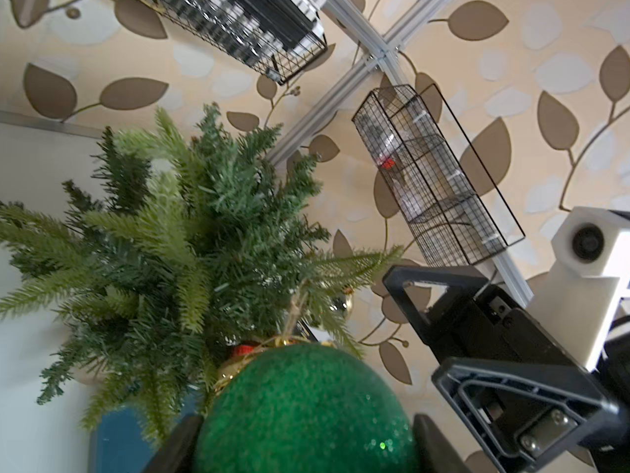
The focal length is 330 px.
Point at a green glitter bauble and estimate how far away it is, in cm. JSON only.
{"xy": [306, 471], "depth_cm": 6.4}
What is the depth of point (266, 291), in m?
0.242
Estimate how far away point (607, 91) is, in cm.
56.7
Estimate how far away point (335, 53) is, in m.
0.728
